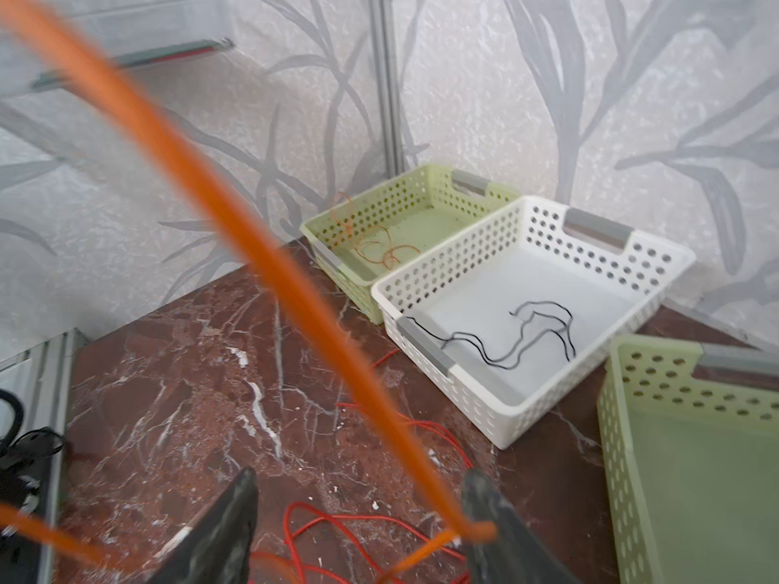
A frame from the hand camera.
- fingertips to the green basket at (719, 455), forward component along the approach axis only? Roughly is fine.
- 5 in.
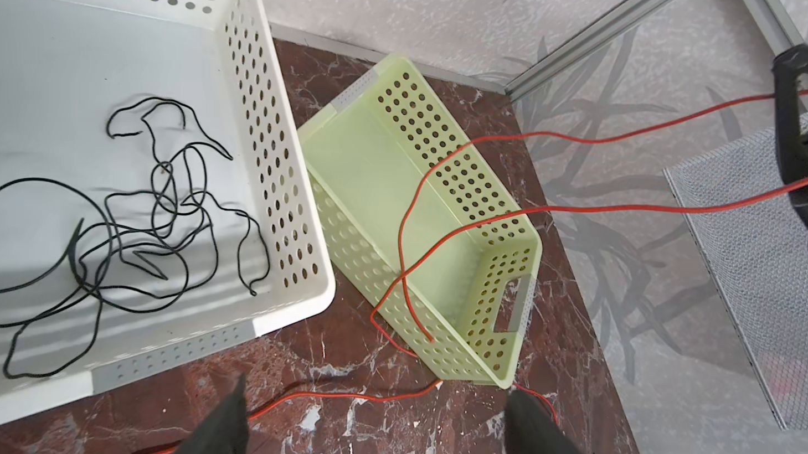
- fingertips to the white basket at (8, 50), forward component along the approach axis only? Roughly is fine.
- 9 in.
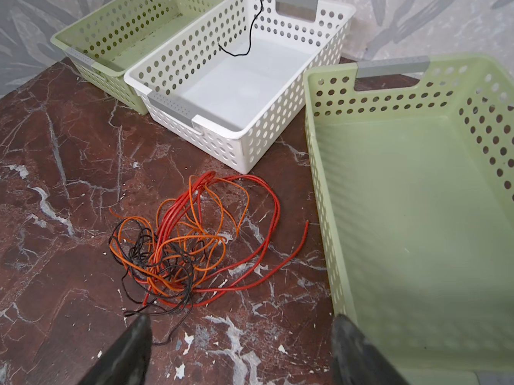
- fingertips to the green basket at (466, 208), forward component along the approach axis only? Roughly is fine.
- 7 in.
